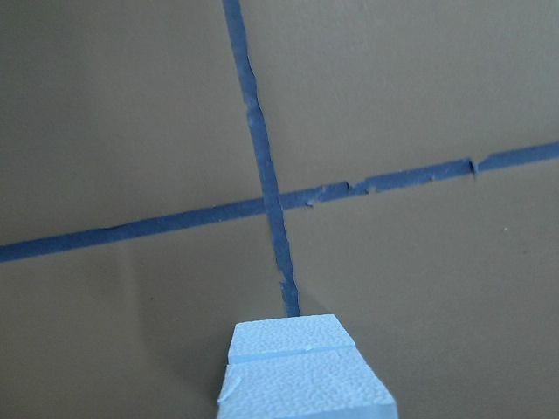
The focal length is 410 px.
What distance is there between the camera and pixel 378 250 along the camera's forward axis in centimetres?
24.7

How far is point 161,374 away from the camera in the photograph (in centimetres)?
24.0

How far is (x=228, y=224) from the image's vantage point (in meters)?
0.242

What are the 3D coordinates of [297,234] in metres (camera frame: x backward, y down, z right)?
(-0.245, 0.014, 0.011)

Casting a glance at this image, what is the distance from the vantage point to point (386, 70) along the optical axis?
9.78 inches

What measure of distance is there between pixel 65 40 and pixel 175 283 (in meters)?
0.157

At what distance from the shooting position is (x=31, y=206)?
0.236 m

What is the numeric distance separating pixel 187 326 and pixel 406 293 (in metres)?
0.134

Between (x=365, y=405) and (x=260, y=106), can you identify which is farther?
(x=260, y=106)

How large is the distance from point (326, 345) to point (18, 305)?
18.0cm

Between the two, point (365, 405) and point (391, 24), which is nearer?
point (365, 405)

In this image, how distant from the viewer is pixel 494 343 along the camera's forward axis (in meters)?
0.251

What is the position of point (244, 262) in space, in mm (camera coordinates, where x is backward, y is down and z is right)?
(-243, 30, -21)

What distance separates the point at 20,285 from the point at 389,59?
0.843 ft

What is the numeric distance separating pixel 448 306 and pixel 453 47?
6.31 inches

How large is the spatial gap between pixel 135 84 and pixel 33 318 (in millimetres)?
149

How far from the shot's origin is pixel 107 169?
0.783 feet

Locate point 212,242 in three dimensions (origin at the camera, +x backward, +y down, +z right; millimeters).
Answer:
(-242, 18, -40)

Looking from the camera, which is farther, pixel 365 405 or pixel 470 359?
pixel 470 359

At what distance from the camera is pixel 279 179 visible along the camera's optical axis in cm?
24.4

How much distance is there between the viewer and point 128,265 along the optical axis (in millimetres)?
239
